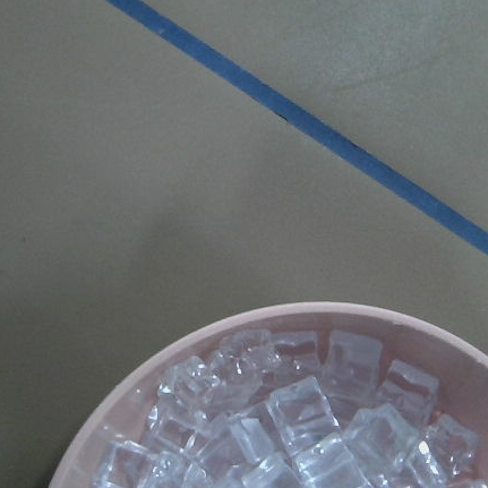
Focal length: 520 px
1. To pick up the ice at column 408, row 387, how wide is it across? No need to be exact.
25 millimeters
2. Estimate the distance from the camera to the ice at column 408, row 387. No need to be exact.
234 millimeters
